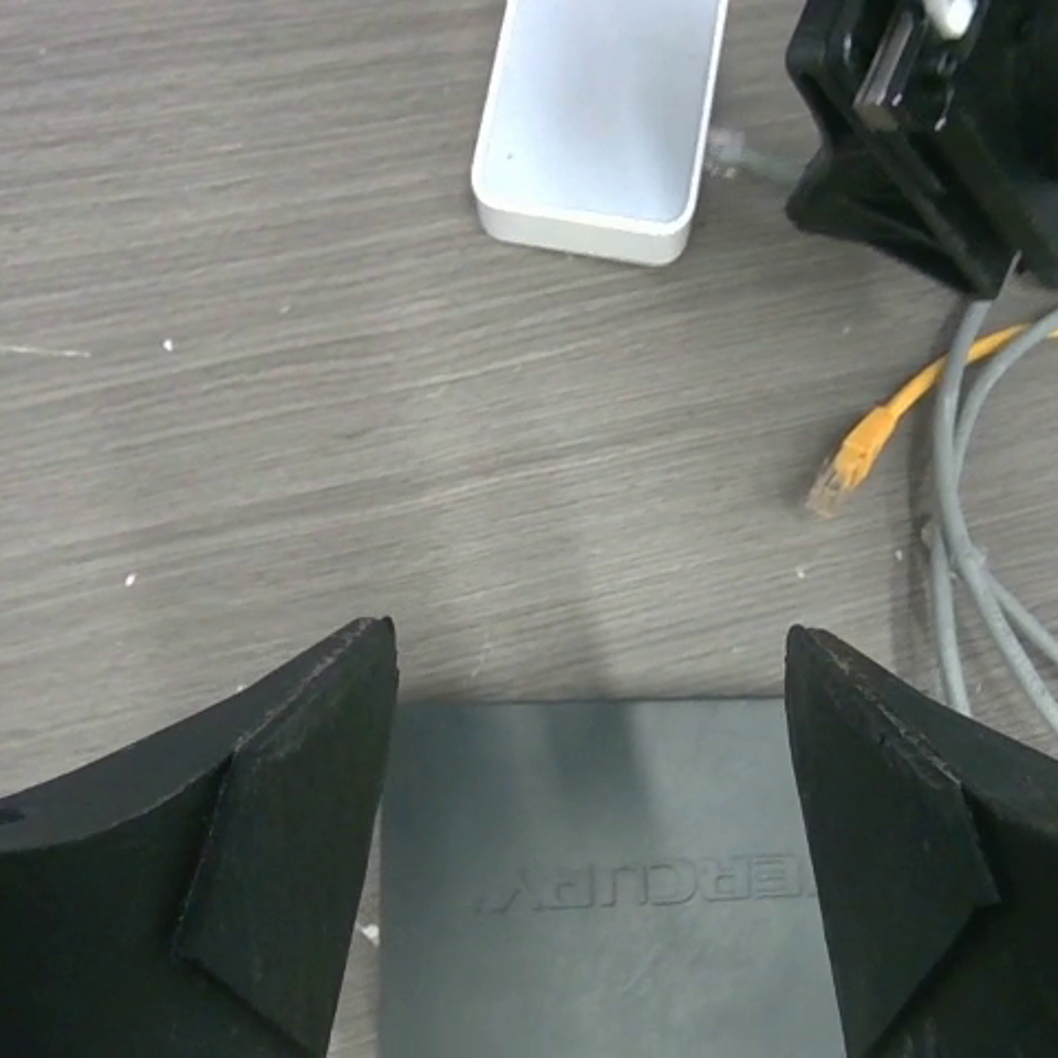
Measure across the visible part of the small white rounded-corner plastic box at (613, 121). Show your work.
Actual size ≈ 6.9 cm
Edges: (484, 101), (707, 136)
Size in pixels = √((707 − 484)² + (136 − 101)²) = 226 px
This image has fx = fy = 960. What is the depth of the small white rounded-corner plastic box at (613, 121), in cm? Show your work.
Distance = focal length × actual size / size in pixels = 960 × 6.9 / 226 = 29.3 cm
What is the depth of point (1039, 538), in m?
0.32
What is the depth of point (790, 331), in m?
0.32
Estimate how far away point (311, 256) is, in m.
0.30
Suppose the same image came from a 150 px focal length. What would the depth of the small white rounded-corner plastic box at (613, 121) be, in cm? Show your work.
Distance = focal length × actual size / size in pixels = 150 × 6.9 / 226 = 4.6 cm
